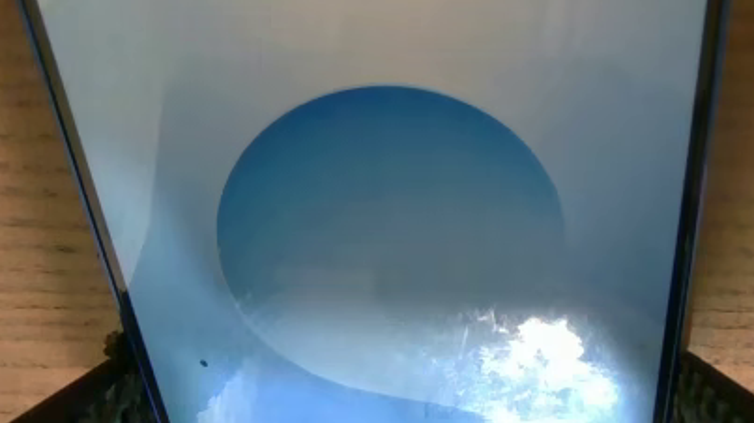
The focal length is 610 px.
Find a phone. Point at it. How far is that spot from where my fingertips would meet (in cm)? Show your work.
Where the fingertips would meet: at (405, 388), depth ≈ 9.5 cm
Phone: at (377, 34), depth ≈ 6.9 cm
Ahead = object depth - fingertip depth = 6.9 - 9.5 = -2.6 cm
Right of the fingertips ≈ -0.3 cm
Down from the fingertips ≈ -4.9 cm
Total distance = sqrt(ahead^2 + right^2 + down^2) = sqrt((-2.6)^2 + (-0.3)^2 + (-4.9)^2) = 5.6 cm
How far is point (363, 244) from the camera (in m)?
0.08
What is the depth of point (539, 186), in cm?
7.6
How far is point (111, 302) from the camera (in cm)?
9.2
